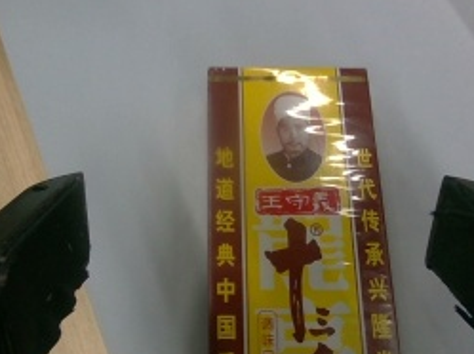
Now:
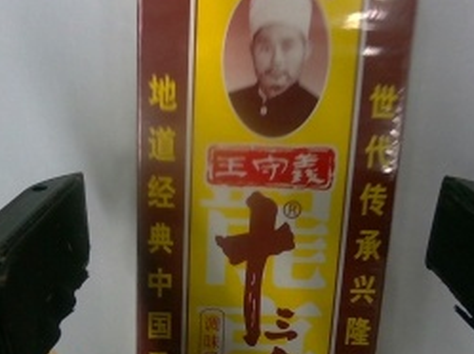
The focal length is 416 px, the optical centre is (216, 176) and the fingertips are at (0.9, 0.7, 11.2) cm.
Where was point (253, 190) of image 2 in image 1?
[287, 217]
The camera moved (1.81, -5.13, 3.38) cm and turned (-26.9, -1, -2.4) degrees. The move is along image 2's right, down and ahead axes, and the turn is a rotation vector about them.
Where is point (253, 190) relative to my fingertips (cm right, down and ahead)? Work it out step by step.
In image 1: (287, 217)
Lens distortion: small
Corrected for the turn = (287, 217) rotated by (26.9, 1, 2.4) degrees = (302, 17)
Disparity in y = 17 − 190 = -173 px
Pixels from centre = 17 − 176 = -159 px
Depth = (focal length × move down − pixels from centre × move ahead) / disparity = (416 × (-5.13) − (-159) × 3.38) / (-173) = (-2134.08 − (-537.42)) / (-173) = -1596.66 / (-173) = 9.2 cm
Right of the camera = (x − centre x) × depth / focal length = (253 − 216) × 9.2 / 416 = 0.8 cm
Down from the camera = (y − centre y) × depth / focal length = (190 − 176) × 9.2 / 416 = 0.3 cm
From the fingertips = (right, down, depth) − fingertips = (0.8, 0.3, 9.2) − (0.9, 0.7, 11.2) = (-0.1, -0.4, -2.0) cm
Between the fingers? yes
